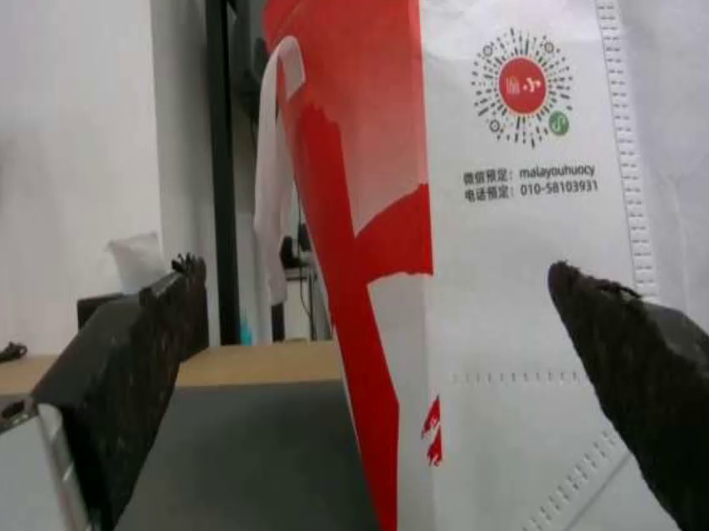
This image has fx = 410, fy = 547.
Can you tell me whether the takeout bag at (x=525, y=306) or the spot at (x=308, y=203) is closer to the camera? The takeout bag at (x=525, y=306)
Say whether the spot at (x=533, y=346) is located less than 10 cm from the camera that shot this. No
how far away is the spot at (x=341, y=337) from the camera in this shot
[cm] 24.0 cm
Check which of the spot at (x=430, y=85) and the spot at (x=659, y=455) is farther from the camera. The spot at (x=430, y=85)
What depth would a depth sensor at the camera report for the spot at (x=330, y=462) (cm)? 36.3 cm
